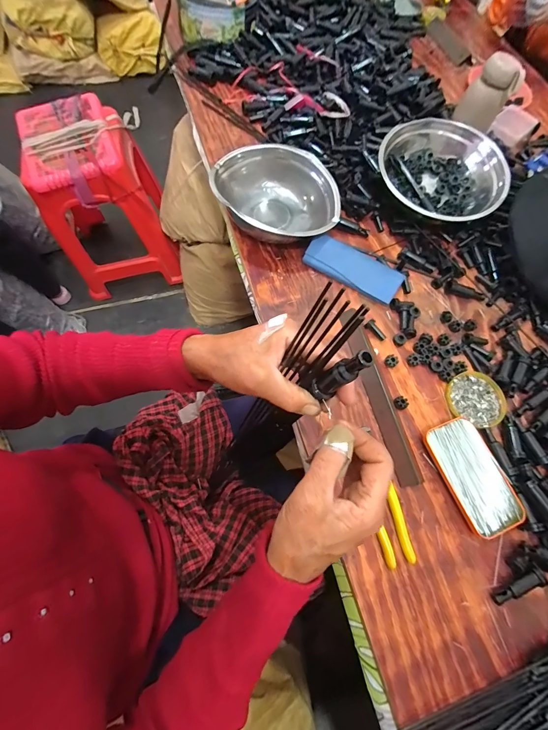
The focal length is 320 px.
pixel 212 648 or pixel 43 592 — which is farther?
pixel 212 648

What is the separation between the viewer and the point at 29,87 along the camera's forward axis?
1.745 m

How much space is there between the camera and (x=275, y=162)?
22.75 inches

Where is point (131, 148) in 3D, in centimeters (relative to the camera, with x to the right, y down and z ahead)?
(-46.7, -71.1, 106.4)

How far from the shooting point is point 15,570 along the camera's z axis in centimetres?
20.7

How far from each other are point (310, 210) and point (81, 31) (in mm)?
2000

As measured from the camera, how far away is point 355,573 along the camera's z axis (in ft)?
1.279

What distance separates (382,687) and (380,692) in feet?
0.060

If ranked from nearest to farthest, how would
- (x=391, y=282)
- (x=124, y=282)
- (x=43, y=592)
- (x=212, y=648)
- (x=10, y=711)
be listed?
(x=10, y=711) → (x=43, y=592) → (x=212, y=648) → (x=391, y=282) → (x=124, y=282)

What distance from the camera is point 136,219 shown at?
1.068m

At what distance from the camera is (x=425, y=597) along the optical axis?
39.3cm

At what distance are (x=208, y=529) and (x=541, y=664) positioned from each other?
0.422 meters

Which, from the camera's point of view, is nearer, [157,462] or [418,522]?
[418,522]

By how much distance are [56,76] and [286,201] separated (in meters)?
2.065

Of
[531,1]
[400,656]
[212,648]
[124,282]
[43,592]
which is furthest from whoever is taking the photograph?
[124,282]

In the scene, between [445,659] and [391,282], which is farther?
[391,282]

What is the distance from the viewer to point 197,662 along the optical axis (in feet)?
0.886

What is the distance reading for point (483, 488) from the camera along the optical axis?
43.0 centimetres

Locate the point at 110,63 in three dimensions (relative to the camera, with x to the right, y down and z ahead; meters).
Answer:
(-0.876, -1.624, 1.743)

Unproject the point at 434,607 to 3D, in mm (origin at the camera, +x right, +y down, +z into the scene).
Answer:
(193, 293, 390)

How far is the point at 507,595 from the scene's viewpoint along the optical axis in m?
0.387

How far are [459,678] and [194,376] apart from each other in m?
0.443

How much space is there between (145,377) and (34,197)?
3.118 feet
